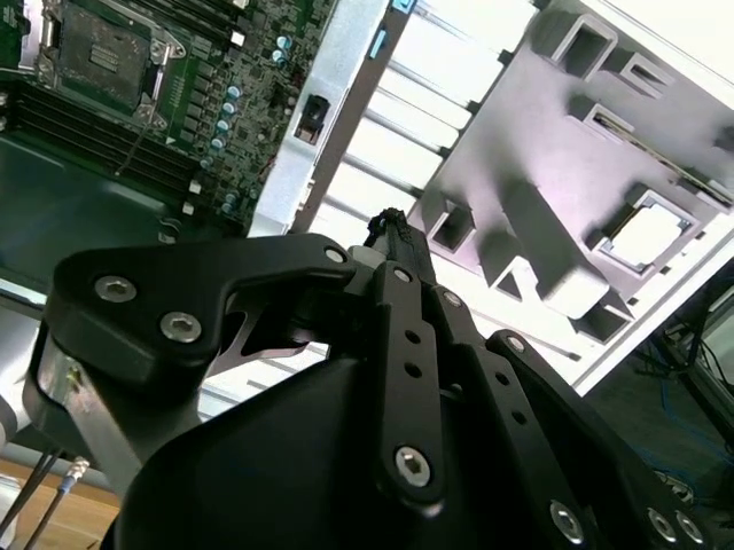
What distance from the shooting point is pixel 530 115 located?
1.105ft

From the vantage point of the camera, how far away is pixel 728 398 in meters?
1.07

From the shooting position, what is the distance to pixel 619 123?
0.31m

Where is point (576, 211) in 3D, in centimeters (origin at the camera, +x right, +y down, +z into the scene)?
(17.5, -5.0, 37.5)

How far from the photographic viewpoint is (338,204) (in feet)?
1.27

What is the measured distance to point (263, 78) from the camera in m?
0.32

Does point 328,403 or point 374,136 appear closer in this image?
point 328,403

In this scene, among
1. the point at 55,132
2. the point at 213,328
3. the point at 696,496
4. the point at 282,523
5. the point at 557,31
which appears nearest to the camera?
the point at 282,523

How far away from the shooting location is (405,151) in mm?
362

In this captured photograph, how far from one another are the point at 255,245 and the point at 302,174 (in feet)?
0.33

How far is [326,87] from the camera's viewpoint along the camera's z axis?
180 mm

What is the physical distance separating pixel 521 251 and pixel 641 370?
4.819 feet

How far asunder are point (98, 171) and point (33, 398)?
1.092 feet

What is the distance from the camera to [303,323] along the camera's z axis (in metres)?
0.11

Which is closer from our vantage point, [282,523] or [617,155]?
[282,523]

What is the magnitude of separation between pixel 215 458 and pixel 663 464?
2.27 m

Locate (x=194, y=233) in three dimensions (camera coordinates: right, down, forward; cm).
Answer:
(-13.7, -3.1, 36.3)

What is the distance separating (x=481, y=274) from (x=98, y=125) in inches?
13.24

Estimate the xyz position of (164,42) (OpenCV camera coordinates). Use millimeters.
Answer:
(-138, -157, 308)

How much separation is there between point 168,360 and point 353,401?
3.2 centimetres

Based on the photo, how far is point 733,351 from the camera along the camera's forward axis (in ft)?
4.35

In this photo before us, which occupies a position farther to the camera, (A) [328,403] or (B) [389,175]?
(B) [389,175]

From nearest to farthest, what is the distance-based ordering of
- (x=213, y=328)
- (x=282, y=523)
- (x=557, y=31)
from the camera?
(x=282, y=523) < (x=213, y=328) < (x=557, y=31)
